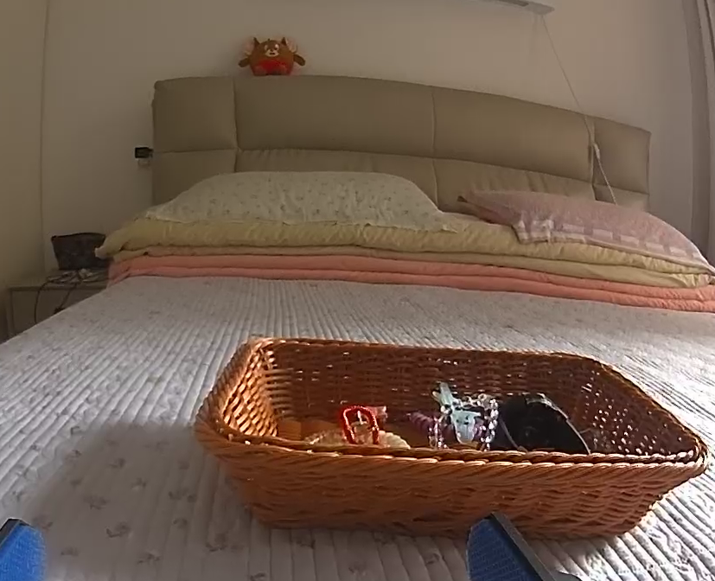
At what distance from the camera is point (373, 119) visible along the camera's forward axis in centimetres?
176.7

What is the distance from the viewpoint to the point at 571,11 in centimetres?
192.6

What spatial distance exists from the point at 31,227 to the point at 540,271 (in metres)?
1.729

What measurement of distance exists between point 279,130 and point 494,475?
65.27 inches

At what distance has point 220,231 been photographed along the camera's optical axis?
119.1 centimetres

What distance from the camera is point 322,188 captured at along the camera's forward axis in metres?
1.321

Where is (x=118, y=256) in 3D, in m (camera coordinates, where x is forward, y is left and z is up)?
(1.152, 0.548, 0.092)

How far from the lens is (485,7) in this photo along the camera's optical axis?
1890 millimetres

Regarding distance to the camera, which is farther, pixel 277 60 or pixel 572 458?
pixel 277 60

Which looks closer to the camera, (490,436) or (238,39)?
(490,436)

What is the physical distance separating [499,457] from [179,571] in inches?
6.32

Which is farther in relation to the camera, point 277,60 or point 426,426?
point 277,60

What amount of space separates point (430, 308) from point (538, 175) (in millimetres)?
1150

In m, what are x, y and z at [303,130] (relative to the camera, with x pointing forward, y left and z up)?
(1.741, 0.167, 0.541)

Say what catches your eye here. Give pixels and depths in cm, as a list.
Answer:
- rectangular woven orange-brown wicker basket (430,486): 23.9 cm

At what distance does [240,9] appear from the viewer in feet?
5.887

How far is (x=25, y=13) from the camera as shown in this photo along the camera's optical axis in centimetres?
152.1

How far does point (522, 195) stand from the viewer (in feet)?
4.704
